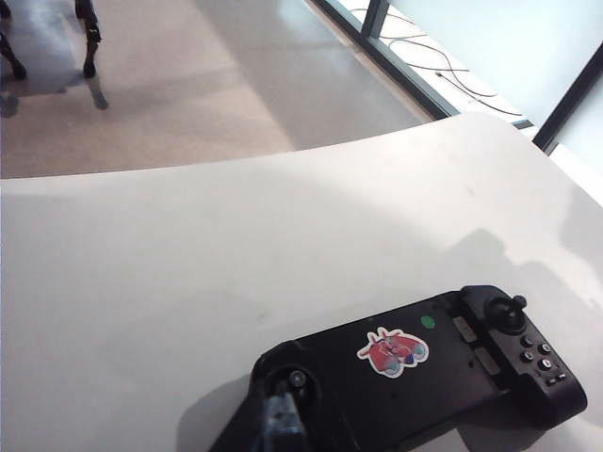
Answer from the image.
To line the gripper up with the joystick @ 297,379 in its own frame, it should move 1 mm to the right and 123 mm down.
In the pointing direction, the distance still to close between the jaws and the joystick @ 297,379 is 113 mm.
